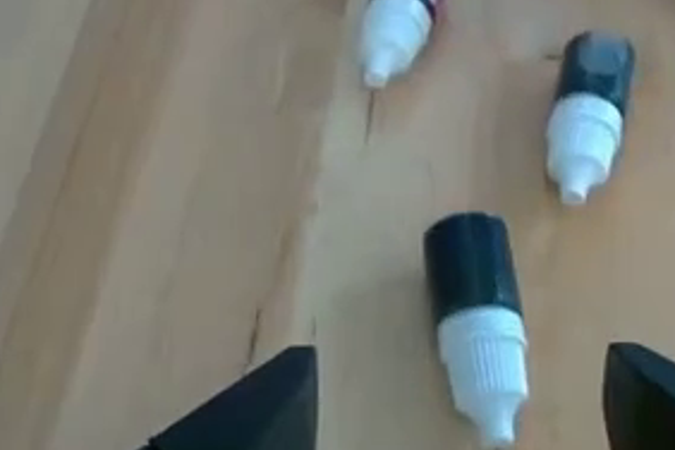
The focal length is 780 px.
which direction does the white cap seen at <482, 333> have to move sideways to be centered in the pic?
A. right B. left
B

With the gripper camera view in mind, would the white cap seen at <482, 333> be wider than 3.5 centimeters?
A. Yes B. No
B

